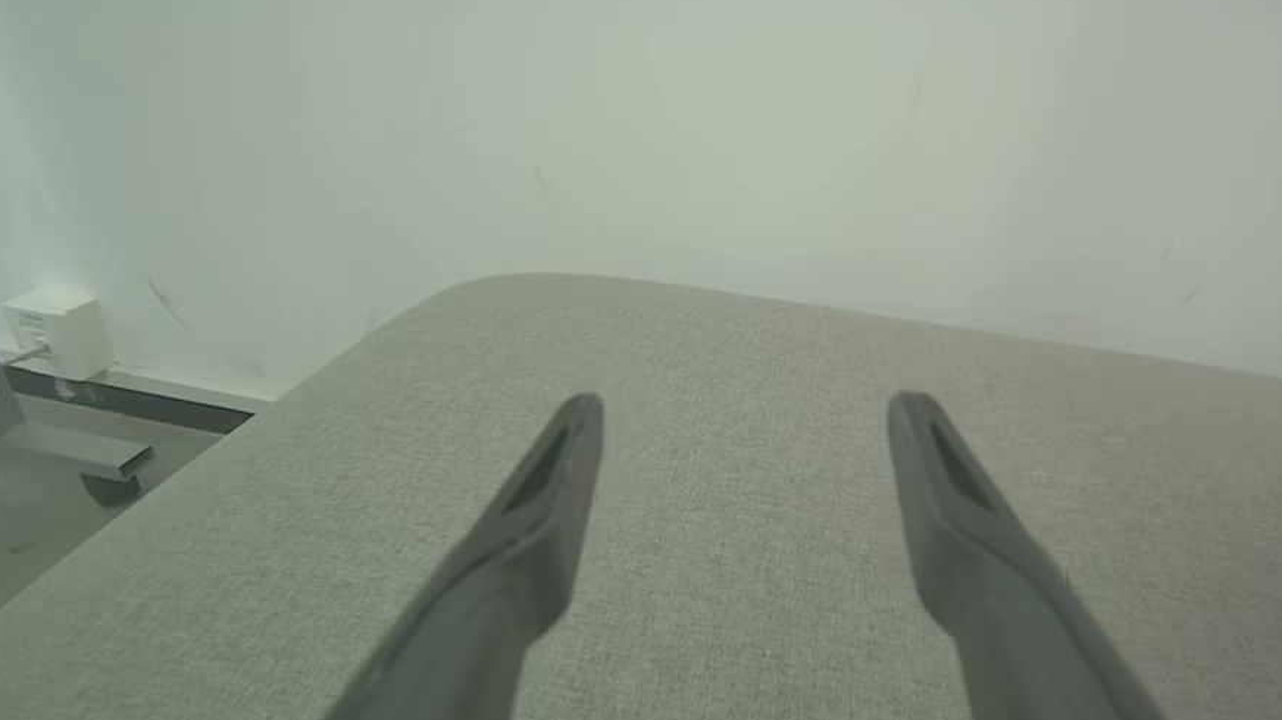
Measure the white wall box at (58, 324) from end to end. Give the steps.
Real size ≈ 12.1 cm
Endpoints: (45, 286), (77, 381)
Size in pixels = √((77 - 45)² + (381 - 286)²) = 100 px
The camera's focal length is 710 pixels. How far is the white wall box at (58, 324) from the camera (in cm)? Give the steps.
Distance = focal length × real size / size in pixels = 710 × 12.1 / 100 = 85.9 cm
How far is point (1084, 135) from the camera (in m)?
0.570
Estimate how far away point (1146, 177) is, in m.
0.577
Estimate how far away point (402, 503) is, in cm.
29.7
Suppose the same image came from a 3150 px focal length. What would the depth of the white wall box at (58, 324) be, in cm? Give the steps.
Distance = focal length × real size / size in pixels = 3150 × 12.1 / 100 = 381.1 cm
